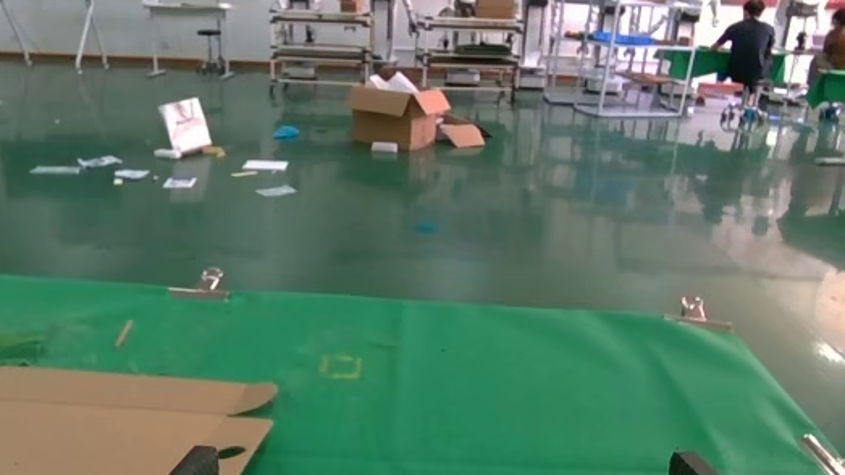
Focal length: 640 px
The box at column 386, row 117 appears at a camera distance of 4.280 meters.
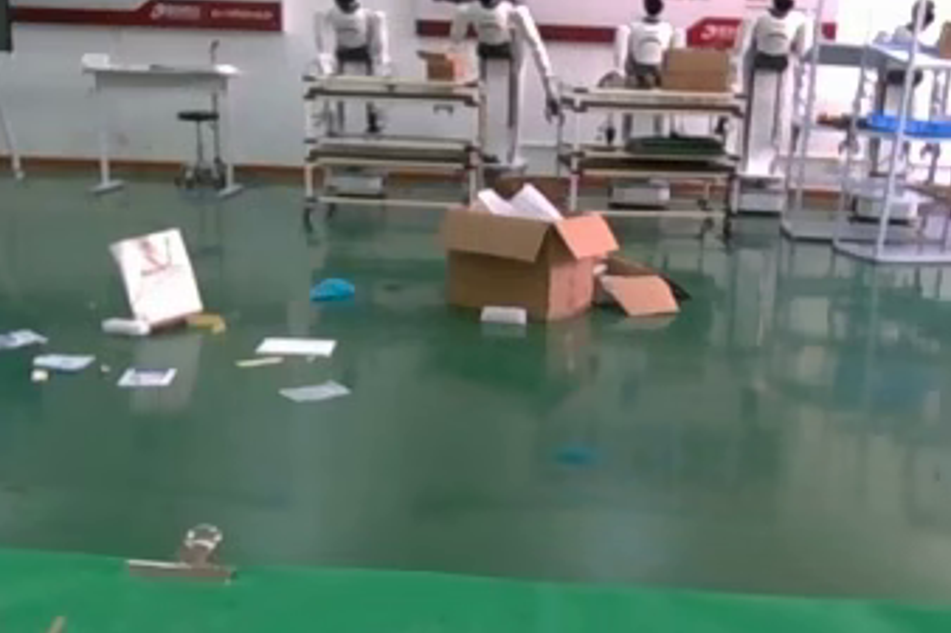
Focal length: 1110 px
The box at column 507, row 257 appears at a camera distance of 4.291 meters.
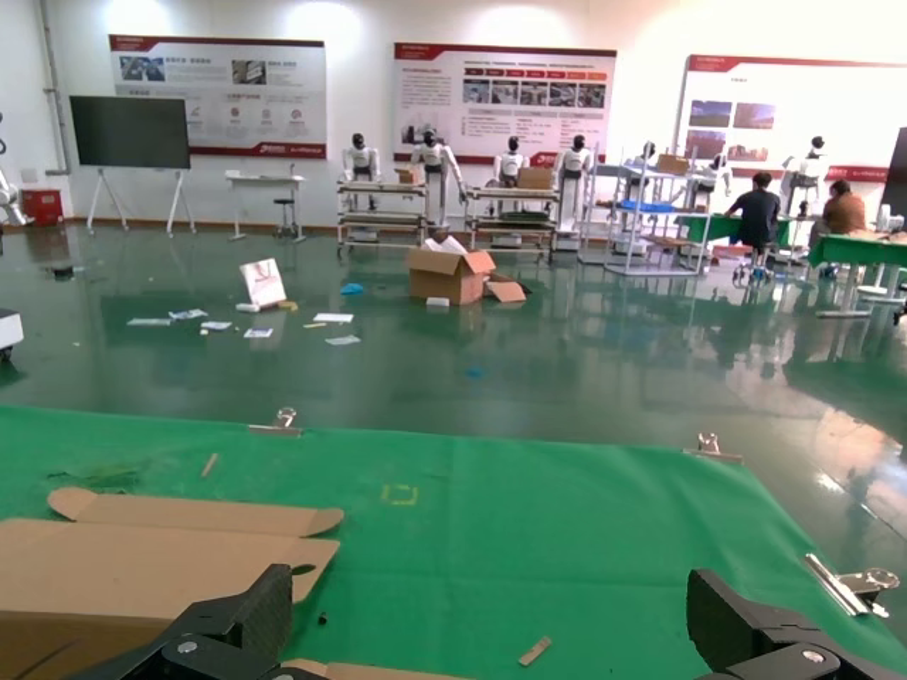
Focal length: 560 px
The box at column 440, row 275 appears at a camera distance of 4.279 meters.
